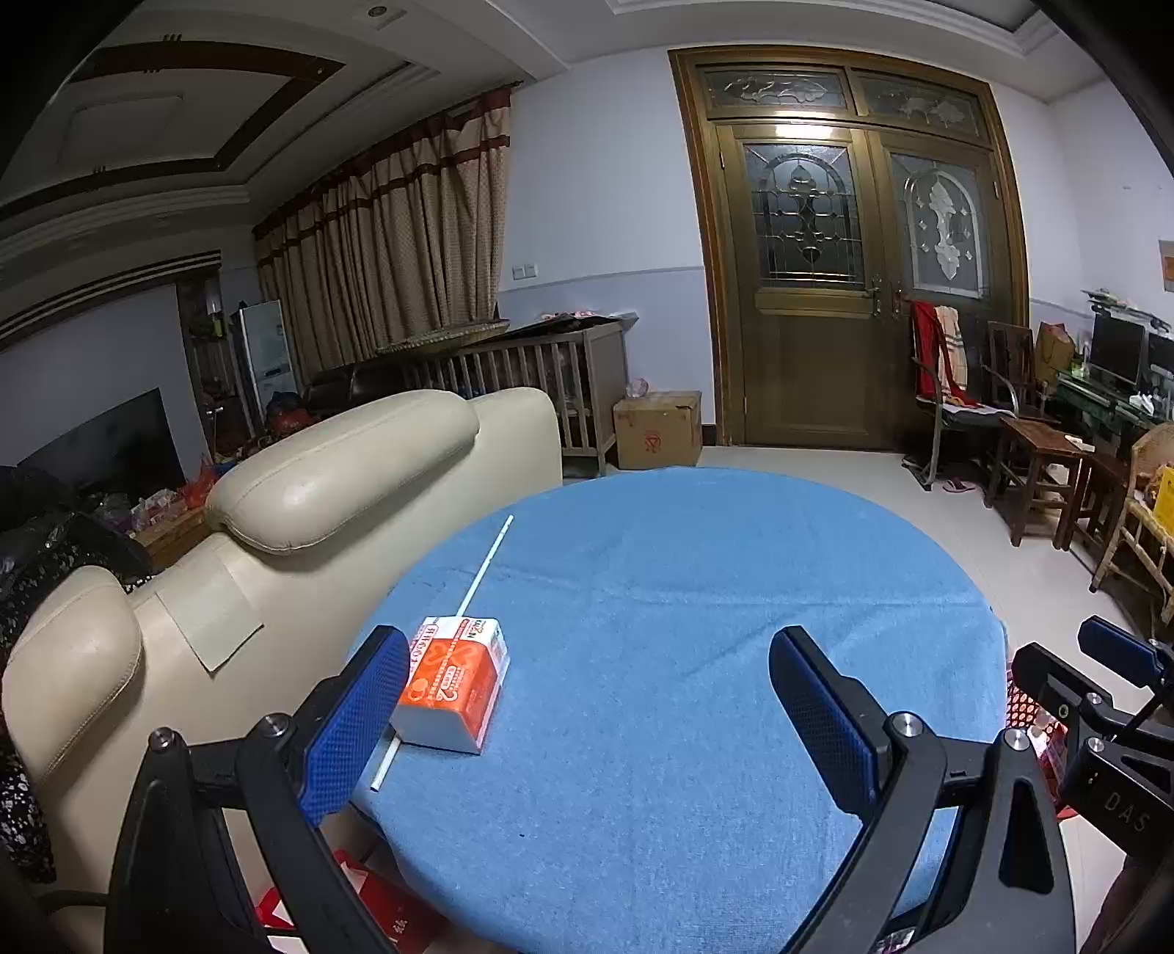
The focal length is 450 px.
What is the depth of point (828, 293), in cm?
215.4
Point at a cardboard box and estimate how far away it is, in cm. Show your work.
Pixel: (658, 428)
Edges: (616, 431), (700, 429)
Size in pixels = sqrt((700 - 616)**2 + (431 - 429)**2) = 84 px
Real size ~ 47.1 cm
Depth = focal length * real size / size in pixels = 450 * 47.1 / 84 = 252.3 cm
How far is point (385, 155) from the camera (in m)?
2.39
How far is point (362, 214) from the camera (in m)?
2.67
